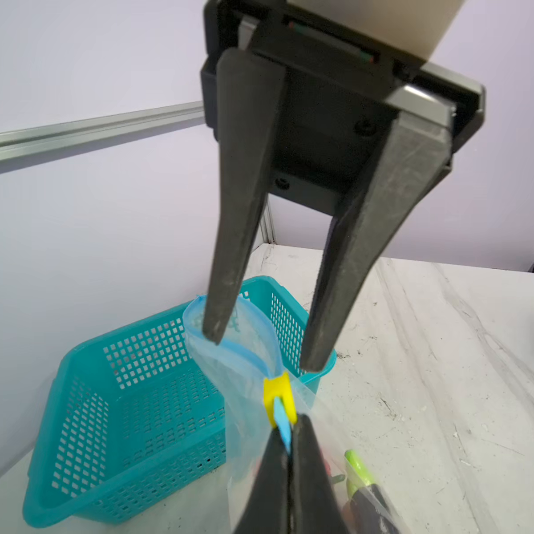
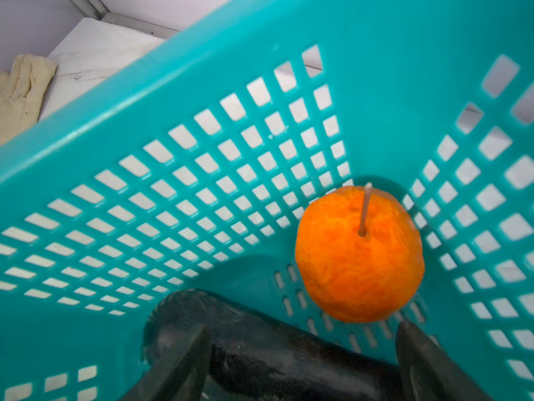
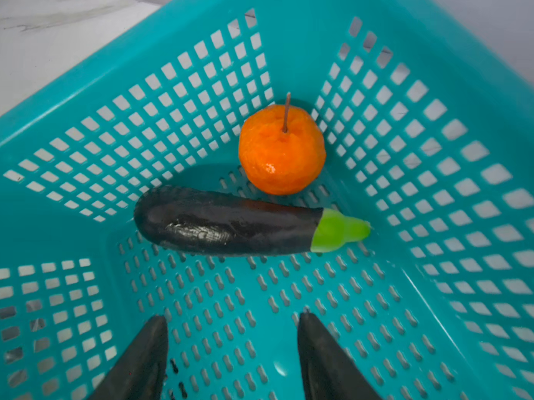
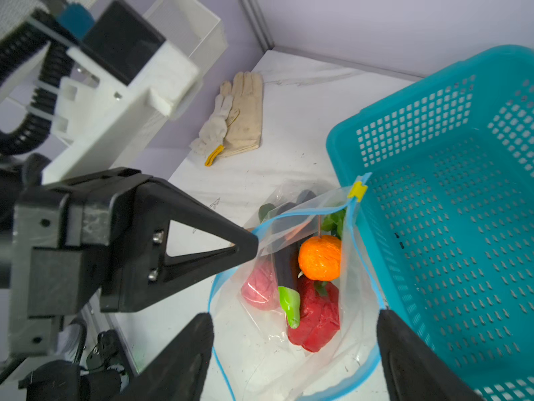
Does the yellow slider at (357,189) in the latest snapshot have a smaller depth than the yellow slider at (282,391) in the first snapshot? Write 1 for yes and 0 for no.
0
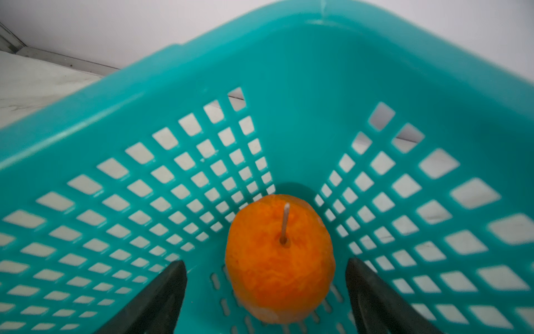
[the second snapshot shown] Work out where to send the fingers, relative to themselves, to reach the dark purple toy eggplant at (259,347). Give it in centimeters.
left: 1.6 / down: 0.9 / forward: 0.1
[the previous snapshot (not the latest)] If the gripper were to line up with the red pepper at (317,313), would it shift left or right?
right
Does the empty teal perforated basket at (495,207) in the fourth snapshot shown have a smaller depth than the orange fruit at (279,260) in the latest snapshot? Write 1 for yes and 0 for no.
0
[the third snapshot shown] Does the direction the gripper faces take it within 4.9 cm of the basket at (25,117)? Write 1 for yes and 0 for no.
0
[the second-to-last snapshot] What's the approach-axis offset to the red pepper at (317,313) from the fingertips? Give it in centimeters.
10.5
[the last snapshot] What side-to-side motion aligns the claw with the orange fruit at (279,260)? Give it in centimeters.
right: 0.8
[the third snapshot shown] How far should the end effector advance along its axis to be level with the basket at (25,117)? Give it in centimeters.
7.0
